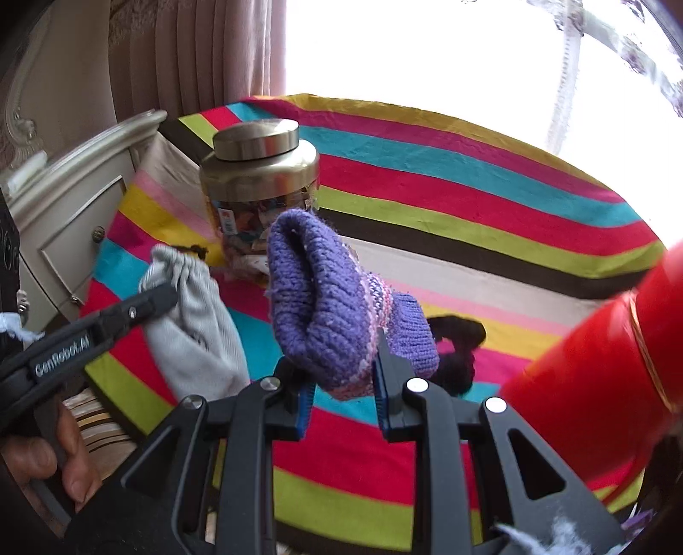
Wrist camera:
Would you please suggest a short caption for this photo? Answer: Gripper at work over colourful stripes
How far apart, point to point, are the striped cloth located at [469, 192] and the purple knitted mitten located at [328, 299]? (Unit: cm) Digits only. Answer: 40.2
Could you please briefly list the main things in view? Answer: Gripper, purple knitted item, jar, grey fabric item, black item, red object, striped cloth, curtain, white cabinet, hand
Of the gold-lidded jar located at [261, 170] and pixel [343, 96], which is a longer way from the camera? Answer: pixel [343, 96]
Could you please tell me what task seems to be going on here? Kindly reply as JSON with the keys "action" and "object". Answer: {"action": "gripping and holding up", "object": "knitted purple item"}
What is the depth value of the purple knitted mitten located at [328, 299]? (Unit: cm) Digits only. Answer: 7.7
